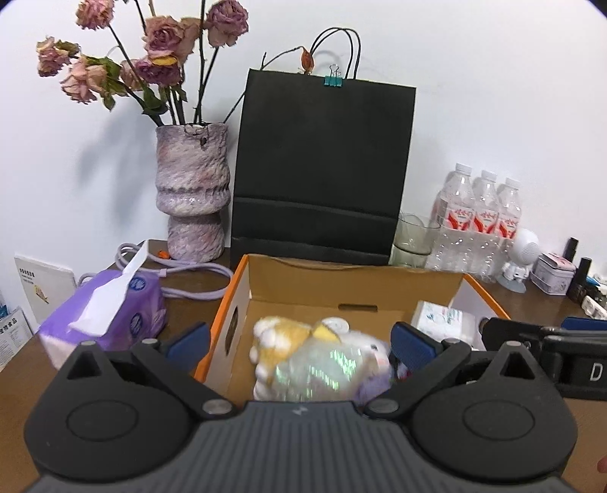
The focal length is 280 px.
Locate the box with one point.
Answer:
[243,300]

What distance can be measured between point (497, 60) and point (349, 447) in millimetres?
660

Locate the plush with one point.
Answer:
(323, 360)

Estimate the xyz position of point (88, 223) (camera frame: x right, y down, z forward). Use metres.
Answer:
(-0.552, -0.083, 0.582)

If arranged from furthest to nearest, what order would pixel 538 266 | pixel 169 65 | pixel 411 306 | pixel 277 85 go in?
pixel 538 266 > pixel 411 306 > pixel 277 85 > pixel 169 65

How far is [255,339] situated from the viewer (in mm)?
269

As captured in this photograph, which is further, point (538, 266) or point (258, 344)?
point (538, 266)

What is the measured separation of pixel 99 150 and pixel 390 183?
2.059 feet

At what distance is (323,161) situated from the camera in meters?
0.392

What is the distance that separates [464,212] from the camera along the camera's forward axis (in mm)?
453

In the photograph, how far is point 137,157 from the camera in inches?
20.10

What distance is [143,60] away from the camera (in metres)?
0.248

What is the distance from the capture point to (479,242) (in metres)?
0.473

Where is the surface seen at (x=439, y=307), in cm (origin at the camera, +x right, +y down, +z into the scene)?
(18.3, 6.9, 33.9)

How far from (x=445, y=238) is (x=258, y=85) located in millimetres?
413

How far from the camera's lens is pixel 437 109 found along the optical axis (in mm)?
431

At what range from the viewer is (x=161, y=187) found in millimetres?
409

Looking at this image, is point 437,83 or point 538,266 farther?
point 538,266

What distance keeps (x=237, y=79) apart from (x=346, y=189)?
0.292m
